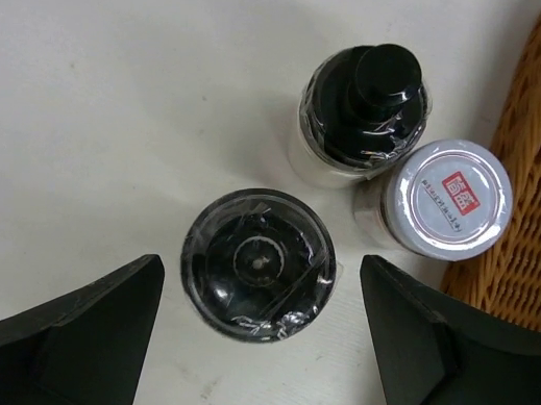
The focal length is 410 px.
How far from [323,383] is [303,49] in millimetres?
243

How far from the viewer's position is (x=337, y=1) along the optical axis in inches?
11.84

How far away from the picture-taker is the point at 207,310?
0.161 metres

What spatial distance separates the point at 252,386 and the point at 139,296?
19.5 centimetres

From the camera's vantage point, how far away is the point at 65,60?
11.65 inches

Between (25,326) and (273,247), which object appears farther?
(273,247)

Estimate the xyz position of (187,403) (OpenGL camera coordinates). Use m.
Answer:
(-0.060, -0.145, -0.286)

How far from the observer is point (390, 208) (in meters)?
0.206

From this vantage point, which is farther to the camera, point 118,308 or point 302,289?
point 302,289

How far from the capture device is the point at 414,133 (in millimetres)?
187

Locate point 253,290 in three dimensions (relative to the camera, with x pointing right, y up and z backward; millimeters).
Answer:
(-7, -35, -161)

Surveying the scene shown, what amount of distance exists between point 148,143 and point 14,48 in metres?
0.119

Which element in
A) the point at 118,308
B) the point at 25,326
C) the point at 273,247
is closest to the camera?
the point at 25,326

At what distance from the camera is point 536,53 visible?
0.280 meters

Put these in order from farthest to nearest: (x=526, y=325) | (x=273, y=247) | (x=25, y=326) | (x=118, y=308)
(x=526, y=325)
(x=273, y=247)
(x=118, y=308)
(x=25, y=326)

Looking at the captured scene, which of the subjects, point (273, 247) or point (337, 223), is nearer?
point (273, 247)

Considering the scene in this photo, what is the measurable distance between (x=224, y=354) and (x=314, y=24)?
9.77 inches

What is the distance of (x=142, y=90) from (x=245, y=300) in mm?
199

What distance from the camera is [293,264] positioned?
6.35 inches

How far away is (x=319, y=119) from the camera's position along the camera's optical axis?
187 mm

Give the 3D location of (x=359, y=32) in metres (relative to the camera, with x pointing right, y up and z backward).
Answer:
(0.065, 0.124, -0.300)

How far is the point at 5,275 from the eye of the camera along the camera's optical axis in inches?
11.33
